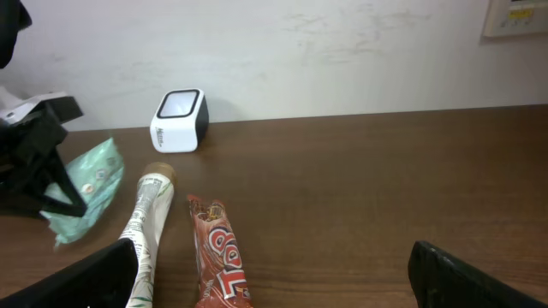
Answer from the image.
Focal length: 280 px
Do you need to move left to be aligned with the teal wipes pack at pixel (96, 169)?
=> yes
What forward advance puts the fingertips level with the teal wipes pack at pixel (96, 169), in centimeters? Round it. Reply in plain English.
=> For the fingertips to be even with the teal wipes pack at pixel (96, 169), the arm must advance 17 centimeters.
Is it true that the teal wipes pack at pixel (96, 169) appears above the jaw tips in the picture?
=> Yes.
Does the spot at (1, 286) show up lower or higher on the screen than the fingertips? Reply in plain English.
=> In the image, the spot at (1, 286) appears lower than the fingertips.
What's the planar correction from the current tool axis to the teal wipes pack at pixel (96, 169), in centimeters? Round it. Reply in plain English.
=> Aligning the claw with the teal wipes pack at pixel (96, 169) in the tool frame takes 18 centimeters to the left and 6 centimeters down.
